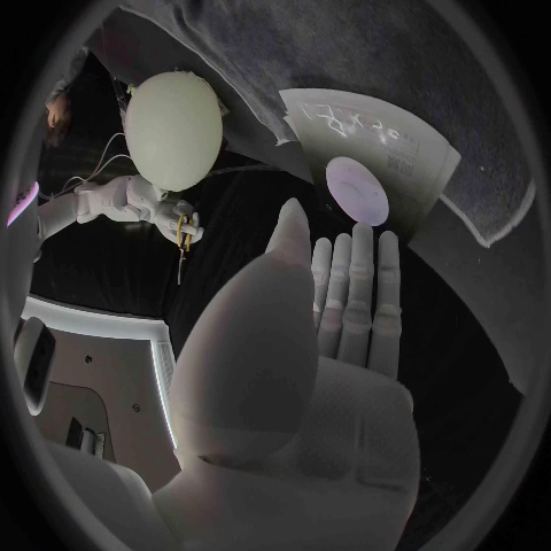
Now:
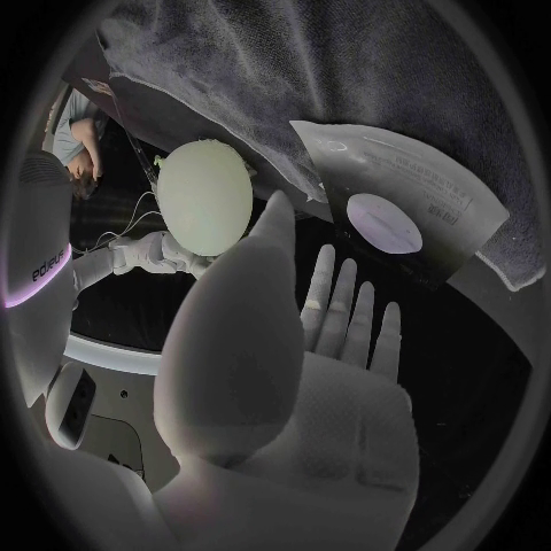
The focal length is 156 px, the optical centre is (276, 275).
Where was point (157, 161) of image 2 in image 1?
[130, 89]
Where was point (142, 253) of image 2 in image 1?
[107, 198]
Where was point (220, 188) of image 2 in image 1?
[189, 119]
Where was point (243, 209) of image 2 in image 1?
[210, 144]
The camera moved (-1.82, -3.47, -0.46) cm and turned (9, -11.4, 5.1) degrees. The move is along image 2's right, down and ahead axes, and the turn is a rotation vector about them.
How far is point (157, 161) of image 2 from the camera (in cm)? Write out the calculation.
In image 1: (130, 89)
Lens distortion: too large to triangulate
Depth ≈ 18.8 cm
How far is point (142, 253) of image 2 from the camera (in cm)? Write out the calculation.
In image 1: (107, 198)
Lens distortion: too large to triangulate
Depth ≈ 38.6 cm
